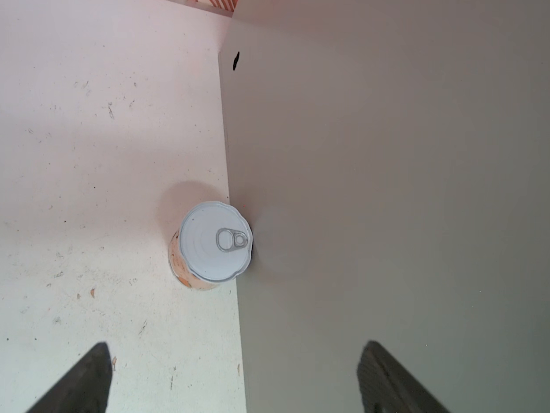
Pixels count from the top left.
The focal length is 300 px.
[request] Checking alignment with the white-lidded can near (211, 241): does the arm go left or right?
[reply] left
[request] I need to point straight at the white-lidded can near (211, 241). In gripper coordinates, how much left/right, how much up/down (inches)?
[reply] left by 0.7 and down by 3.0
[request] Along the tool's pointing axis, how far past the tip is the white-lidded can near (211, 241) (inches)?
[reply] 6.8
